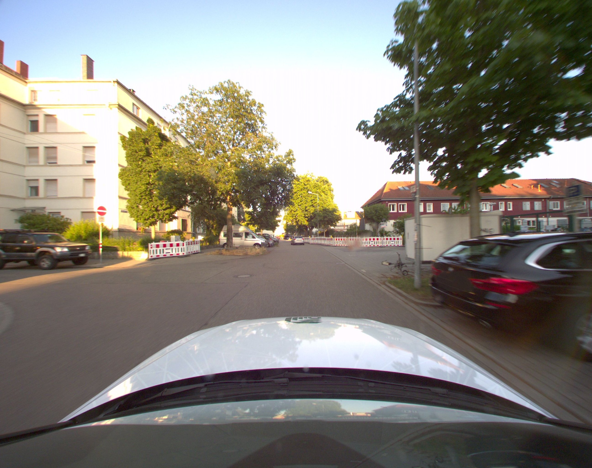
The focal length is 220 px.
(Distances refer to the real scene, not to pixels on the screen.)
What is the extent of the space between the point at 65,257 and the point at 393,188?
34004 mm

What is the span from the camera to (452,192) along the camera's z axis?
19.8 ft

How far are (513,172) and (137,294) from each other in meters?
9.64

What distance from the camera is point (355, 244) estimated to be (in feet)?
92.4

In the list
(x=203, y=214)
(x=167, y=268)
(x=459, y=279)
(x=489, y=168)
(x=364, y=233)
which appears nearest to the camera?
(x=459, y=279)

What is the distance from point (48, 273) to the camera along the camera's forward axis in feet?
32.5

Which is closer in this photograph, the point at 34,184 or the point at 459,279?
the point at 459,279

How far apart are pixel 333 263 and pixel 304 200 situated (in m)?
40.7

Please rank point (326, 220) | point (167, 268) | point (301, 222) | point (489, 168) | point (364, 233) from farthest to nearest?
point (301, 222), point (326, 220), point (364, 233), point (167, 268), point (489, 168)

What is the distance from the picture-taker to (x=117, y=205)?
2062 centimetres

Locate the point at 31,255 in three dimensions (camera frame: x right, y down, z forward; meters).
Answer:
(-13.49, 1.15, 11.13)

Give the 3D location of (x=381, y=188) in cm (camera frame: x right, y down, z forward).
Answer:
(1290, -689, 3513)

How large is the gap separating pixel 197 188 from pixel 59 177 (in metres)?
14.6

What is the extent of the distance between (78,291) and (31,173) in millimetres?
24539

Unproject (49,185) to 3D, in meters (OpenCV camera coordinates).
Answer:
(-23.52, -4.36, 20.81)

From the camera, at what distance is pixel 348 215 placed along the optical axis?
69095 millimetres

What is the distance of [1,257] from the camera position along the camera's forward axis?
36.8 ft

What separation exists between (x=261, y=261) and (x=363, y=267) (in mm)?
6170

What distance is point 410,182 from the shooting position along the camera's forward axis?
33739 millimetres

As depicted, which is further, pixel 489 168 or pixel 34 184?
pixel 34 184

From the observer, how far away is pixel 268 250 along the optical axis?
74.2 feet

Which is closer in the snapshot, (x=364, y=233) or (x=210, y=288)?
(x=210, y=288)

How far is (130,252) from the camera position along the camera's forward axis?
14566 mm
